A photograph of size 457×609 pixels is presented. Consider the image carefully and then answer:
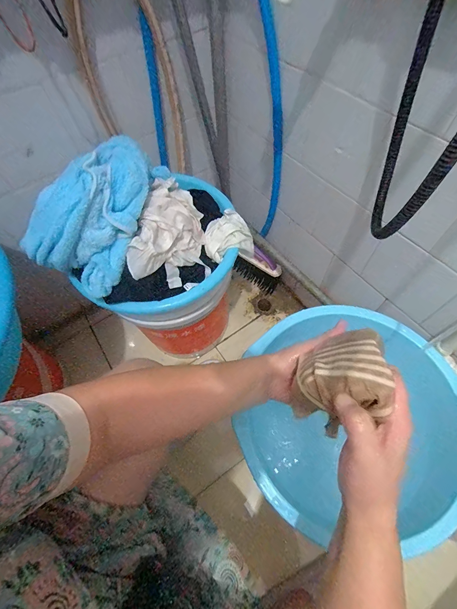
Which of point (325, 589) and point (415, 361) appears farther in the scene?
point (415, 361)

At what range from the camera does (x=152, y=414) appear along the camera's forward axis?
29.3cm

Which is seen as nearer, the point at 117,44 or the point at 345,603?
the point at 345,603

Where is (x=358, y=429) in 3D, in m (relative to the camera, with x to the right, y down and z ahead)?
(0.098, 0.094, 0.212)

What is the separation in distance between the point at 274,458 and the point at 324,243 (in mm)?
467

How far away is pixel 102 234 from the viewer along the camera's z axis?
1.404ft

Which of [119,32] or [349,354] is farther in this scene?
[119,32]

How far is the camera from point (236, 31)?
0.550m

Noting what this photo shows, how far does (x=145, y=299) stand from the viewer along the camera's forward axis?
48.9 centimetres

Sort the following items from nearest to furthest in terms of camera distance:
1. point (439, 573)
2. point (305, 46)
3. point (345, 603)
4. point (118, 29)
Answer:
point (345, 603) → point (305, 46) → point (118, 29) → point (439, 573)

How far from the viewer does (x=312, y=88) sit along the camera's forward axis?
48.1 centimetres

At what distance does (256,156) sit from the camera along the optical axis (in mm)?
752

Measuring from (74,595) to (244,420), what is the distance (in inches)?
10.66

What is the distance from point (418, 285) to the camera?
0.509m

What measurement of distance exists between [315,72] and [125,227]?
39.9 cm

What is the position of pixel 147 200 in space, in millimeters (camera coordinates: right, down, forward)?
(-137, -175, 472)

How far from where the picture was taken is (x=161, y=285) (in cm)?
49.0

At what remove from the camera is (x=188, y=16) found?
1.659 ft

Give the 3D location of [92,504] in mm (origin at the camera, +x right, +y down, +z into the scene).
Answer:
(-150, 222, 310)

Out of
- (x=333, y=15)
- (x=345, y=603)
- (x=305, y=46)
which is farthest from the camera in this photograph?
(x=305, y=46)

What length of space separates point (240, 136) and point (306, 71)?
26.9cm

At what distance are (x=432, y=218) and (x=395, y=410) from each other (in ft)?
1.098

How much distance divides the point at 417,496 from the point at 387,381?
323 mm
